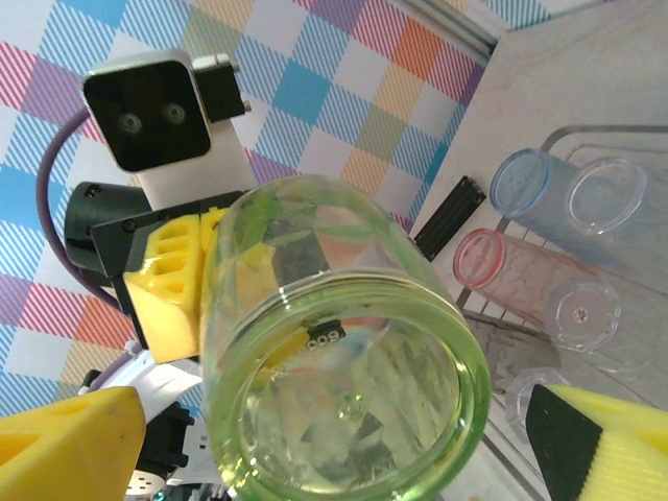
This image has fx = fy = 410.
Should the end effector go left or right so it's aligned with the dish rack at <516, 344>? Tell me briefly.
Pretty sure it's right.

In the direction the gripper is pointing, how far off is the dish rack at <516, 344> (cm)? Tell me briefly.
26.4 cm.

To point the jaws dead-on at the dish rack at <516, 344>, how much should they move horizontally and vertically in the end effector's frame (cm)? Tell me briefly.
Shift 18.7 cm to the right and 19.6 cm down.

